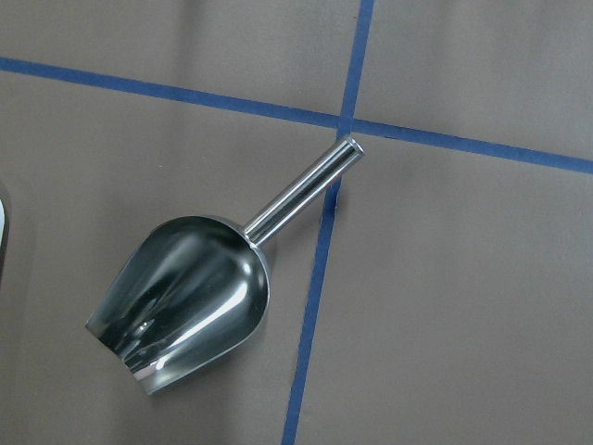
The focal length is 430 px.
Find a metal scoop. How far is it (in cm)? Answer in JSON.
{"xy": [186, 300], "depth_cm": 30.2}
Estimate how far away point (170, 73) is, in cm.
32.4
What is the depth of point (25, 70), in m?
0.323
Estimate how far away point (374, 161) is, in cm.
32.6
